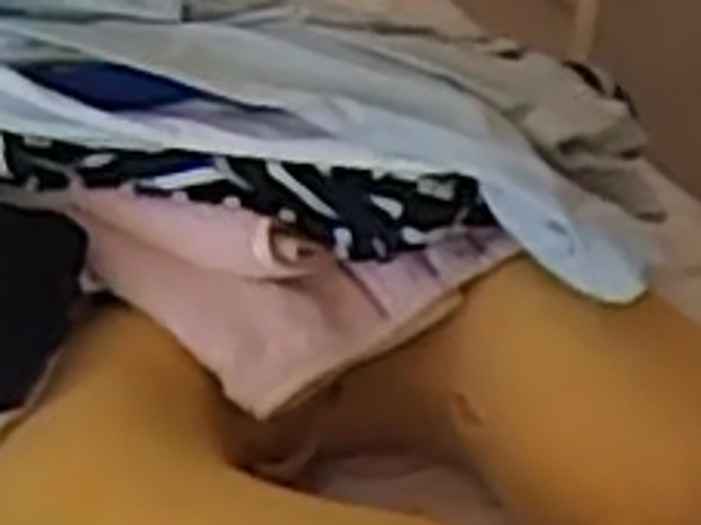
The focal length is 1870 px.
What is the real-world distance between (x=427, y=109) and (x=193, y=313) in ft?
0.379

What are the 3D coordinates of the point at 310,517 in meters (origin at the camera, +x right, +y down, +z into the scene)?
(-0.013, 0.082, 0.600)

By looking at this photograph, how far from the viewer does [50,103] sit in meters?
0.671

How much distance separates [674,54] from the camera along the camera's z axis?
1348mm

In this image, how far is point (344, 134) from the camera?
0.648m

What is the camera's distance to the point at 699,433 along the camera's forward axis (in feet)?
2.101

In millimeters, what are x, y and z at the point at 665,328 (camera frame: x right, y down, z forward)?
(113, 24, 669)

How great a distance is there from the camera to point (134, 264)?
0.695 meters

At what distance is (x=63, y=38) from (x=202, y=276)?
9.8 cm

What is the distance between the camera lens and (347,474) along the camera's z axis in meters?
0.760

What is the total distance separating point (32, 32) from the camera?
67.5 cm

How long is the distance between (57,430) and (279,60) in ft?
0.489

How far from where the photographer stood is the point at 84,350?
0.660 metres

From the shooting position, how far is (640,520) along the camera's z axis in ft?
2.082

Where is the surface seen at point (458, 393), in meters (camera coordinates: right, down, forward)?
(0.041, 0.050, 0.714)

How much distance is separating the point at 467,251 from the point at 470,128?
88mm

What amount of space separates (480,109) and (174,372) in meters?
0.142
